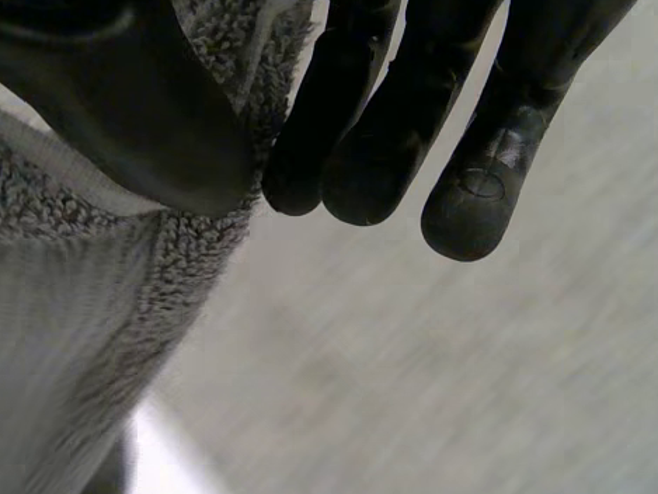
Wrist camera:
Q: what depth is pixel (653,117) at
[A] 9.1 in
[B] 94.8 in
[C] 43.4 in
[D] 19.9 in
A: [D]
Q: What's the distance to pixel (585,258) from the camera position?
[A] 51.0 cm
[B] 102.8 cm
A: [A]
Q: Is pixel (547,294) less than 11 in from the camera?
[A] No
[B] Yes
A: [A]
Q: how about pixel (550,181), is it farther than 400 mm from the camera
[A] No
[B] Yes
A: [B]
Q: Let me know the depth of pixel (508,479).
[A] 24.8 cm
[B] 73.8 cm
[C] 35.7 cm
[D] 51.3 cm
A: [D]
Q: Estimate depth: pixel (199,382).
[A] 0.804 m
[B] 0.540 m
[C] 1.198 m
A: [B]
